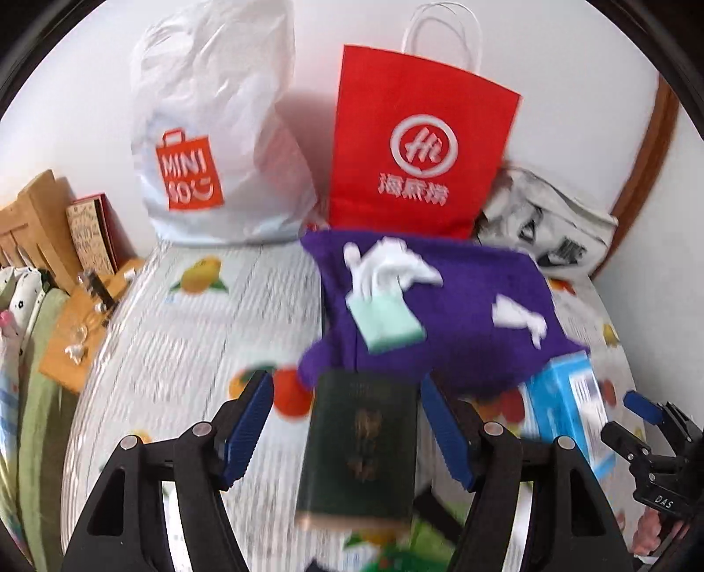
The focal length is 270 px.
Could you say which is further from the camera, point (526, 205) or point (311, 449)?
point (526, 205)

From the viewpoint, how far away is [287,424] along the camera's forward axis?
0.223m

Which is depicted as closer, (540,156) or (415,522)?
(415,522)

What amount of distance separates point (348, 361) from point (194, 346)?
6.49 inches

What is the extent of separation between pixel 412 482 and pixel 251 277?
0.282 m

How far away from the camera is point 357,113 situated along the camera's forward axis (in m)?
0.261

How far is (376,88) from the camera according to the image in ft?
0.766

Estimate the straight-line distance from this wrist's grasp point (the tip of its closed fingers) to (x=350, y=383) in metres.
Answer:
0.066

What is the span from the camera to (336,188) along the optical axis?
349mm

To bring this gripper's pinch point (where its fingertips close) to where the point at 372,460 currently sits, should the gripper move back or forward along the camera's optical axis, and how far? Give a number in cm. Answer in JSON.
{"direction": "forward", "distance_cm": 2.9}

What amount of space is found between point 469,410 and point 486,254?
35.8 centimetres

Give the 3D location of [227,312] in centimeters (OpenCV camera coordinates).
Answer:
(-13.6, 0.7, 28.7)

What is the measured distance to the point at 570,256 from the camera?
1.197 feet

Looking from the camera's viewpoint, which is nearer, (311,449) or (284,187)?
(311,449)

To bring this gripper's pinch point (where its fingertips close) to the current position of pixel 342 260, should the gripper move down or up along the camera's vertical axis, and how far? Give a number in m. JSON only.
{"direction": "up", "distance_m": 0.090}

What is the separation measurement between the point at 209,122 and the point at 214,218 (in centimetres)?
12.2

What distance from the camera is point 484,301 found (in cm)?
34.2

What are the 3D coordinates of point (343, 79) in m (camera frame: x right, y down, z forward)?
(-0.005, -0.257, 0.228)

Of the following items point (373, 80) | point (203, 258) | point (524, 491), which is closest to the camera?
point (524, 491)

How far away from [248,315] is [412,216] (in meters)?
0.261

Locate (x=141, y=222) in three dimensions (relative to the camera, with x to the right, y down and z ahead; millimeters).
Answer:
(-488, -196, 480)

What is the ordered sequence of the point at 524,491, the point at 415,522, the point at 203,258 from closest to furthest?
1. the point at 415,522
2. the point at 524,491
3. the point at 203,258

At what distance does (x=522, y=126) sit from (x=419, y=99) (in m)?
0.265

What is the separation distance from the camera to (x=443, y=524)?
6.15 inches

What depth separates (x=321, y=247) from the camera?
31.4 centimetres

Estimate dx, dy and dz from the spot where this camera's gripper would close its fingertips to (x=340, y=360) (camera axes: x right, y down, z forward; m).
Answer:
(-0.006, 0.016, 0.116)

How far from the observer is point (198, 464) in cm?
5.6
